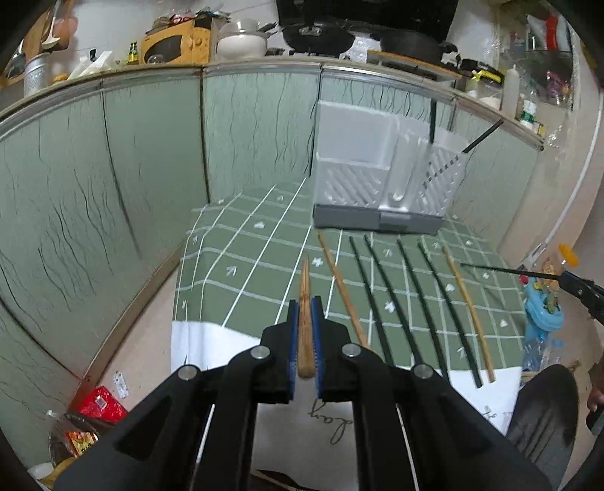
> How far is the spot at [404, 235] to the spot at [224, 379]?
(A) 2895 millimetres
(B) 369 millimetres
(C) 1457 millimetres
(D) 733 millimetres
(B) 369 millimetres
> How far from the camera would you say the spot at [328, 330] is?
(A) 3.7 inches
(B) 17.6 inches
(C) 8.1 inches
(A) 3.7 inches
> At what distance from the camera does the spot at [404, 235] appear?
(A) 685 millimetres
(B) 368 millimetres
(B) 368 millimetres
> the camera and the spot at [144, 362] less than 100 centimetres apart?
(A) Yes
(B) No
(A) Yes
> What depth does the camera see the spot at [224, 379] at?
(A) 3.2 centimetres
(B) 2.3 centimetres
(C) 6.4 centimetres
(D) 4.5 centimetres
(C) 6.4 centimetres
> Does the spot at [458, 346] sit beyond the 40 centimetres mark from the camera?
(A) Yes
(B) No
(B) No
